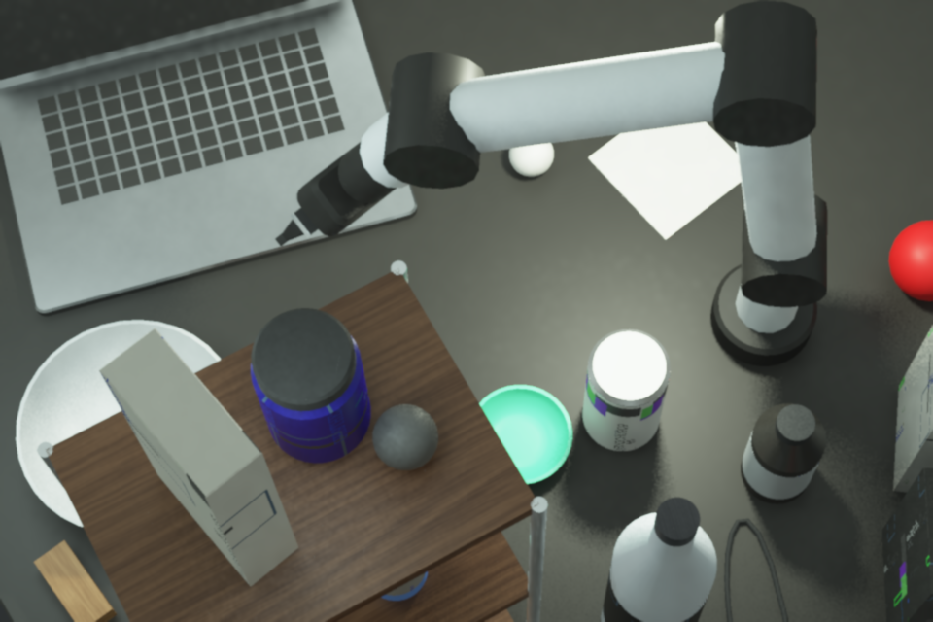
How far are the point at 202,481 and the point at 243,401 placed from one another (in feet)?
0.700

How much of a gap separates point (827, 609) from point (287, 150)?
62.3 cm

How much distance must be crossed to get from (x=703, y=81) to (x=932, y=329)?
14.33 inches

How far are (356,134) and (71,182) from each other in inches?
10.23

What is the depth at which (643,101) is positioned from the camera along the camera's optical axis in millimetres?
1260

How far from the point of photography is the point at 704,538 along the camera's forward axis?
1363 mm

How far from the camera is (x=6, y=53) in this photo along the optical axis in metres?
1.713

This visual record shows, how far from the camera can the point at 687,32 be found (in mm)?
1758

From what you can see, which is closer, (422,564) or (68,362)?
(422,564)

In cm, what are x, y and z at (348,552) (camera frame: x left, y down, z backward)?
(7.1, 14.5, -113.1)

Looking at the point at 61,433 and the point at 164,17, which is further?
the point at 164,17

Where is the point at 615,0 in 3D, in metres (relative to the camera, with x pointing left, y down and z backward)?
(-0.140, -0.292, -1.772)

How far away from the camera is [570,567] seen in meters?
1.565

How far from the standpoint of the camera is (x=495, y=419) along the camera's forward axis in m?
1.610

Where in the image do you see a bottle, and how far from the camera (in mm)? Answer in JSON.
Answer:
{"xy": [782, 453], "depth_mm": 1493}

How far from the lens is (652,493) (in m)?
1.588

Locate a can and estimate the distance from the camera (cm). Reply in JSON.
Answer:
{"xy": [625, 389], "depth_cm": 149.4}

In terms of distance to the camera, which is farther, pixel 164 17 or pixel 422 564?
pixel 164 17

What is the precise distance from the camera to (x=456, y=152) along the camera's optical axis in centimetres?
129.9
